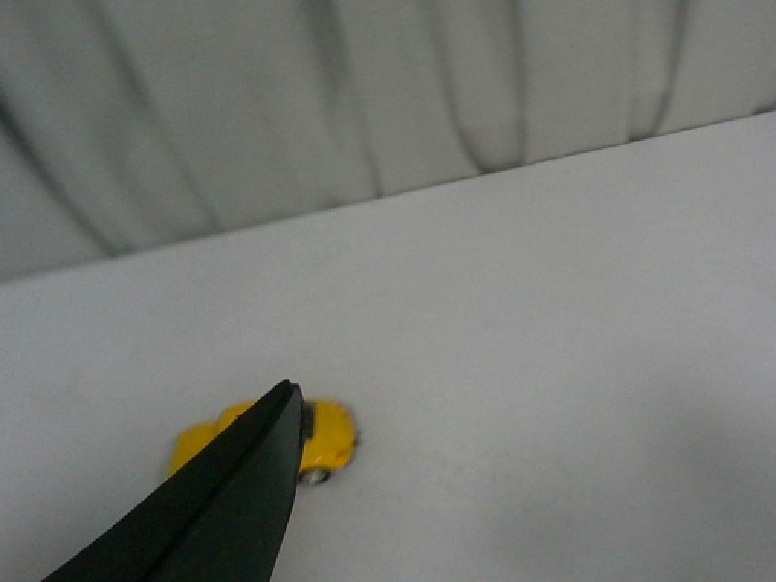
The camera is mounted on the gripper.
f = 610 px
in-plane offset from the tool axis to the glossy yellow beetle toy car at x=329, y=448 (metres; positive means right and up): [-0.09, -0.20]
